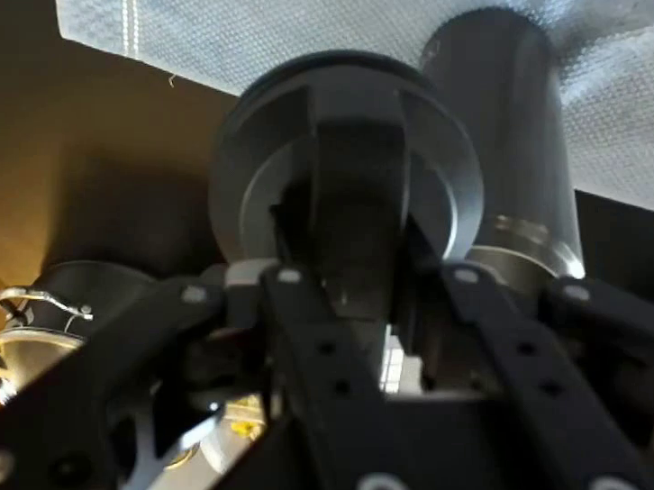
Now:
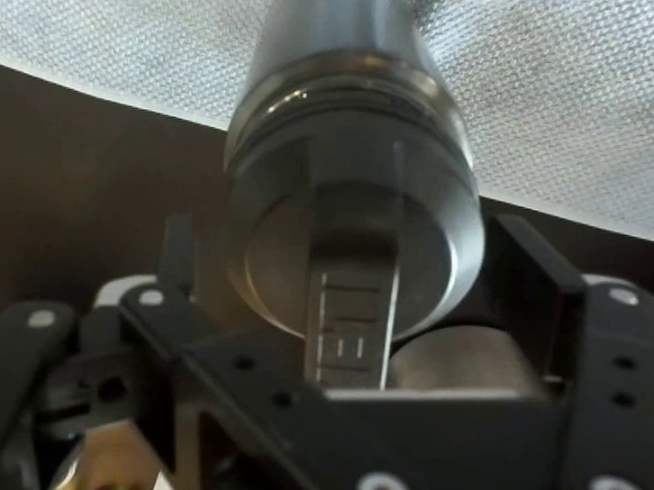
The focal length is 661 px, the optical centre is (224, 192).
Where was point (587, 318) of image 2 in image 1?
on the gripper
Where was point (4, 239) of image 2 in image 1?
[184, 203]
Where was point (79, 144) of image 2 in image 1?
hidden
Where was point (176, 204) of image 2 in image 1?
hidden
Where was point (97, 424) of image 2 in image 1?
on the gripper
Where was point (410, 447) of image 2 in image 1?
on the gripper
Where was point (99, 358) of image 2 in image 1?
on the gripper
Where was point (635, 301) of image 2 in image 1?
on the gripper
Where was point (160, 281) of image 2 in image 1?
on the gripper
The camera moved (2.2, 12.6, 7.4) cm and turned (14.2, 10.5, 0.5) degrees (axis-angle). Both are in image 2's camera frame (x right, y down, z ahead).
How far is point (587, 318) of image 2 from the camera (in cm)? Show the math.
Same point in image 1: it moves with the camera, so can't triangulate
Estimated depth ≈ 12.8 cm
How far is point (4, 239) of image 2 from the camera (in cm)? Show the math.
Same point in image 1: (184, 203)
Lens distortion: small
Without the rotation = (184, 203) rotated by (-14.2, -10.5, -0.5) degrees = (56, 375)
Disparity in y = 375 − 239 = 136 px
Pixels from centre = 375 − 192 = 183 px
Depth = (focal length × move down − pixels from centre × move ahead) / disparity = (661 × 12.6 − 183 × 7.4) / 136 = (8328.6 − 1354.2) / 136 = 6974.4 / 136 = 51.3 cm
